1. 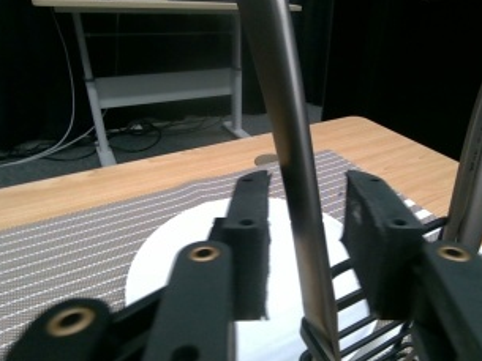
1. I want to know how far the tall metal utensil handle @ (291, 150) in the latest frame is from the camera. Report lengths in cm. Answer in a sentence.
The tall metal utensil handle @ (291, 150) in the latest frame appears at a camera distance of 8 cm.
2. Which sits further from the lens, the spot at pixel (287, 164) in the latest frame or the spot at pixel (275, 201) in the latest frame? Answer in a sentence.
Given the spot at pixel (275, 201) in the latest frame and the spot at pixel (287, 164) in the latest frame, the farther one from the lens is the spot at pixel (275, 201) in the latest frame.
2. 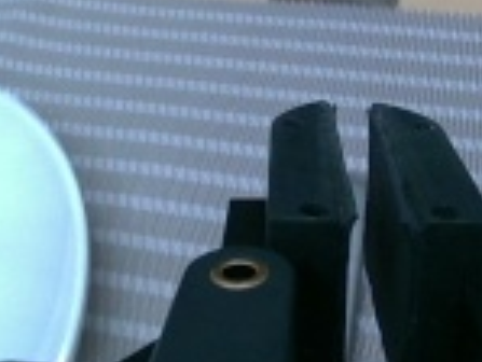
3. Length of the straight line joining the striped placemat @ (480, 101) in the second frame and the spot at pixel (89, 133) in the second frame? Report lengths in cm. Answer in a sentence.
Between the striped placemat @ (480, 101) in the second frame and the spot at pixel (89, 133) in the second frame, the distance is 13 cm.
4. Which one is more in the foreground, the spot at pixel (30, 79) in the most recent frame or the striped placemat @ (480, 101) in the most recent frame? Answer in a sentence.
Of the spot at pixel (30, 79) in the most recent frame and the striped placemat @ (480, 101) in the most recent frame, nearest the camera position is the striped placemat @ (480, 101) in the most recent frame.
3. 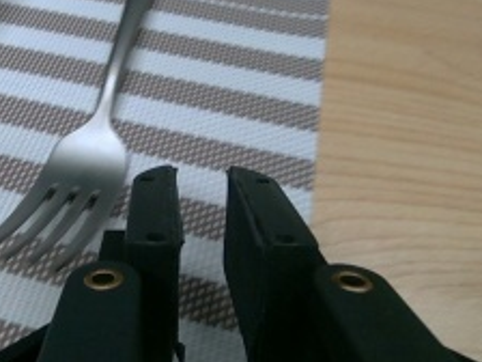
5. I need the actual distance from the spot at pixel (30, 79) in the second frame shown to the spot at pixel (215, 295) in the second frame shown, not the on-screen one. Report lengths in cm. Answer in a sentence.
The distance of the spot at pixel (30, 79) in the second frame shown from the spot at pixel (215, 295) in the second frame shown is about 20 cm.
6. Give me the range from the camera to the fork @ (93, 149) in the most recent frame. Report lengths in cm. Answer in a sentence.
The fork @ (93, 149) in the most recent frame sits 13 cm from the camera.
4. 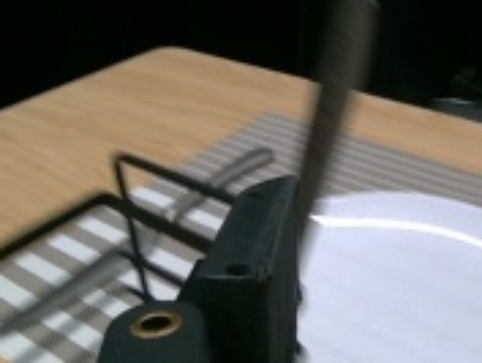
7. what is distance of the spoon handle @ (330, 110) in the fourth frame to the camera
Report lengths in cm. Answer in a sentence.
From the look of it, the spoon handle @ (330, 110) in the fourth frame is 13 cm from the camera.
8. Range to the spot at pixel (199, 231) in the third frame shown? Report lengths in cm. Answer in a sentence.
Relative to the camera, the spot at pixel (199, 231) in the third frame shown sits at a depth of 13 cm.
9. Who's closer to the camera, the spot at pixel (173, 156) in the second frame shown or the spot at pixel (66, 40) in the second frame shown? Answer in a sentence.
Looking at the spot at pixel (173, 156) in the second frame shown and the spot at pixel (66, 40) in the second frame shown, what sits nearer the lens is the spot at pixel (173, 156) in the second frame shown.
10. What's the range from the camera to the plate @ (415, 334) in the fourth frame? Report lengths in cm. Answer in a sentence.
The distance between the camera and the plate @ (415, 334) in the fourth frame comes out to 30 cm.
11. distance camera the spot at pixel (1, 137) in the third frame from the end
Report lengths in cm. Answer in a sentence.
The spot at pixel (1, 137) in the third frame from the end lies at roughly 21 cm from the camera.
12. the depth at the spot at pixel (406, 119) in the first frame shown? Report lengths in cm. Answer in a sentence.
The range from the camera to the spot at pixel (406, 119) in the first frame shown is 135 cm.
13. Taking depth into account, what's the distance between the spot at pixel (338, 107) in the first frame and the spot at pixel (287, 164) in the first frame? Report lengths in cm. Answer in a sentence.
The Euclidean distance from the spot at pixel (338, 107) in the first frame to the spot at pixel (287, 164) in the first frame measures 148 cm.
